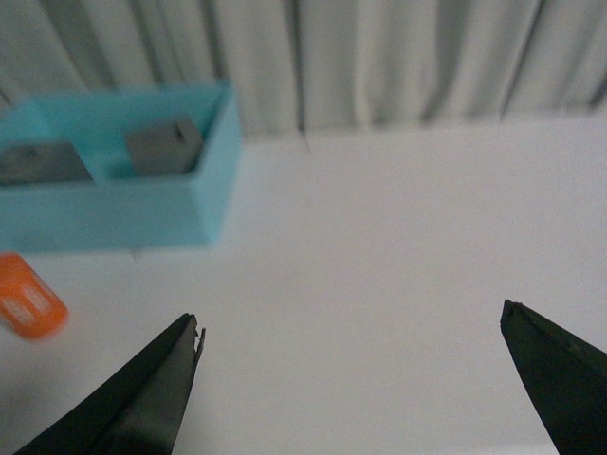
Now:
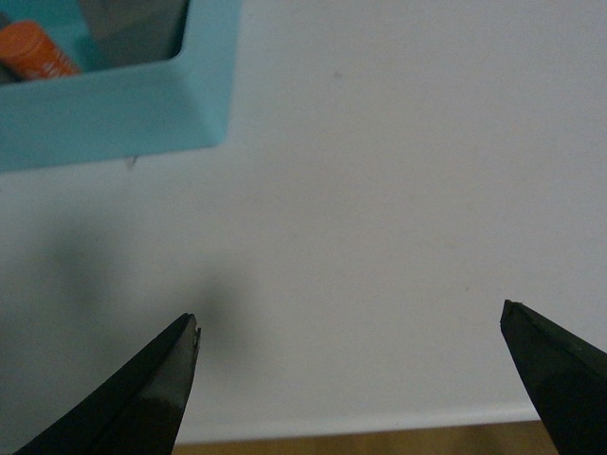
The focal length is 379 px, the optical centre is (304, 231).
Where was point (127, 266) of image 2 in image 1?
[117, 332]
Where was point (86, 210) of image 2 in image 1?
[90, 286]
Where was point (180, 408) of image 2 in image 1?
on the gripper
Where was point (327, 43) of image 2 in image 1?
[302, 181]
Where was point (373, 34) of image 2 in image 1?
[336, 178]
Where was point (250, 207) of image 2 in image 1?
[229, 291]
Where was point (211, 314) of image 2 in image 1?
hidden
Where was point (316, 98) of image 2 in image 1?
[290, 217]
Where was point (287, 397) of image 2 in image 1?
out of view
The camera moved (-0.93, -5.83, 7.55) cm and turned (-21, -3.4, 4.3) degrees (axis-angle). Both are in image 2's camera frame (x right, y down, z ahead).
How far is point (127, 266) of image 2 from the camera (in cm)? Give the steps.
Same point in image 1: (117, 332)
Lens distortion: small
Corrected for the turn = (117, 332) rotated by (21, 3.4, -4.3) degrees = (153, 202)
Parallax in y = 202 - 266 = -64 px
Pixels from centre = 202 - 231 = -29 px
Depth = (focal length * move down - pixels from centre * move ahead) / parallax = (379 * (-5.83) - (-29) * 7.55) / (-64) = (-2209.57 - (-218.95)) / (-64) = -1990.62 / (-64) = 31.1 cm
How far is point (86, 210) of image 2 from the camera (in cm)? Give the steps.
Same point in image 1: (90, 286)
Lens distortion: small
Corrected for the turn = (90, 286) rotated by (21, 3.4, -4.3) degrees = (117, 161)
Parallax in y = 161 - 210 = -49 px
Pixels from centre = 161 - 231 = -70 px
Depth = (focal length * move down - pixels from centre * move ahead) / parallax = (379 * (-5.83) - (-70) * 7.55) / (-49) = (-2209.57 - (-528.5)) / (-49) = -1681.07 / (-49) = 34.3 cm
